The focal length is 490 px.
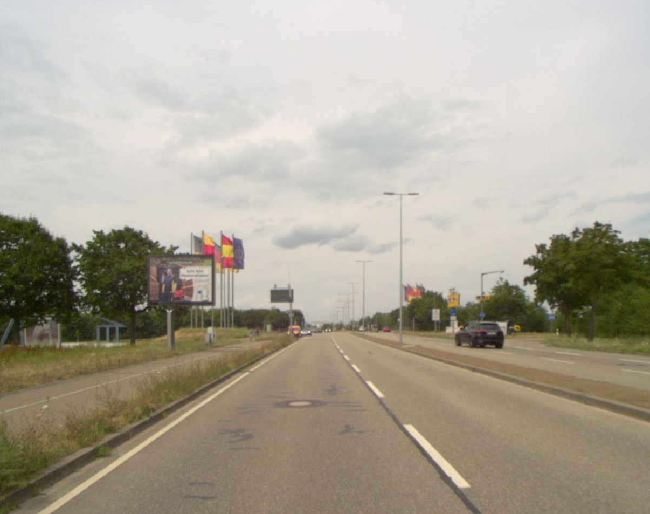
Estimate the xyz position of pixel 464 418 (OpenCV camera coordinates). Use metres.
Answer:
(2.45, 2.84, 8.35)

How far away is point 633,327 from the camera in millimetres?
40776

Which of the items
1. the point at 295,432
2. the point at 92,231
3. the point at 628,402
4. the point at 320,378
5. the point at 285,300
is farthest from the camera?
the point at 285,300

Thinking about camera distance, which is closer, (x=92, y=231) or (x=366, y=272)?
(x=92, y=231)

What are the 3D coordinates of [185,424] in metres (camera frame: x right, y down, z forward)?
(-2.49, 2.97, 8.30)

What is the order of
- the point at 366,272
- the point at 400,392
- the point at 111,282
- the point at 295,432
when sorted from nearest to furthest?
the point at 295,432 → the point at 400,392 → the point at 111,282 → the point at 366,272

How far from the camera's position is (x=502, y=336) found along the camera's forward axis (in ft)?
94.5

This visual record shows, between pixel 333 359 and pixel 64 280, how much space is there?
36.7m

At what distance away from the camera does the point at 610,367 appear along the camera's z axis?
1867cm

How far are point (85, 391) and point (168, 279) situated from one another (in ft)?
51.7

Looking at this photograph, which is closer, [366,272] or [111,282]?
[111,282]

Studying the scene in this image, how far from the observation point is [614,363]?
67.0ft

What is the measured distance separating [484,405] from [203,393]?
21.4 ft

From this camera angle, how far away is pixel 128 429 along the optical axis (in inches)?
288

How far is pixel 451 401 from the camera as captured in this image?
34.0 feet

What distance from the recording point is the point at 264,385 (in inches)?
539

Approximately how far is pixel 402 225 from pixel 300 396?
79.1ft

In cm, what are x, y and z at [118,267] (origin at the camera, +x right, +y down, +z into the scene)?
(-2007, 118, 4730)

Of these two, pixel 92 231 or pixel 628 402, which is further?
pixel 92 231

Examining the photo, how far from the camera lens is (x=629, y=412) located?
25.8 ft

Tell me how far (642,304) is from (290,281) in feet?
110

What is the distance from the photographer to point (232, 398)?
11.3m

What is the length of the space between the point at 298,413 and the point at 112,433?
359cm
